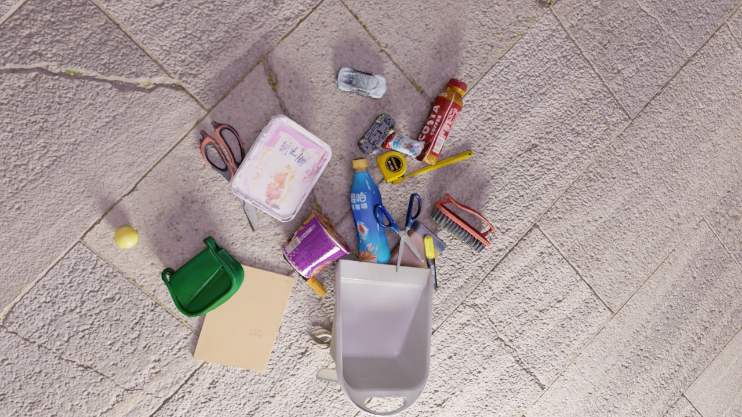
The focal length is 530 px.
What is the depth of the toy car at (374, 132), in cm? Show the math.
Edges: (391, 117), (362, 152)
True size ≈ 9.1 cm
Size in the image = √((391 - 362)² + (152 - 117)²) = 45 px
Depth = focal length × true size / size in the image = 530 × 9.1 / 45 = 107.2 cm
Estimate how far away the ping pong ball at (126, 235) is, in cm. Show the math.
Edges: (113, 237), (138, 237)
True size ≈ 4.6 cm
Size in the image = 138 - 113 = 25 px
Depth = focal length × true size / size in the image = 530 × 4.6 / 25 = 97.5 cm
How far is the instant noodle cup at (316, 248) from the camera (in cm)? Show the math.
Edges: (291, 266), (334, 228)
True size ≈ 11.2 cm
Size in the image = √((334 - 291)² + (266 - 228)²) = 57 px
Depth = focal length × true size / size in the image = 530 × 11.2 / 57 = 104.1 cm
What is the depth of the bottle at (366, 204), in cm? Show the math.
Edges: (359, 158), (376, 263)
True size ≈ 21.4 cm
Size in the image = √((376 - 359)² + (263 - 158)²) = 106 px
Depth = focal length × true size / size in the image = 530 × 21.4 / 106 = 107.0 cm
